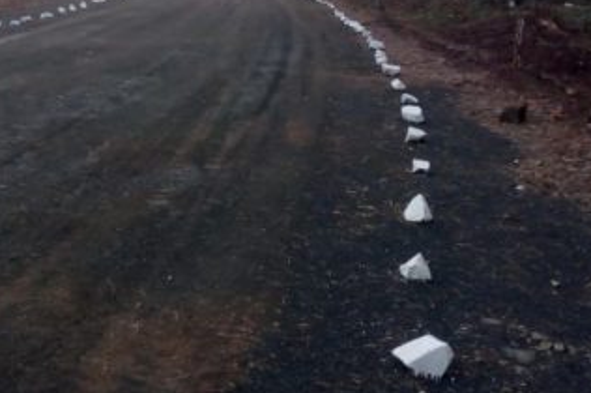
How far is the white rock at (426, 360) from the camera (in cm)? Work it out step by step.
Opposite edges: (403, 342), (442, 377)
Real size ≈ 25.4 cm
Apparent size = √((442 − 403)² + (377 − 342)²) = 52 px
Focal length ≈ 950 px
Distance from the camera = focal length × real size / apparent size = 950 × 25.4 / 52 = 464.0 cm
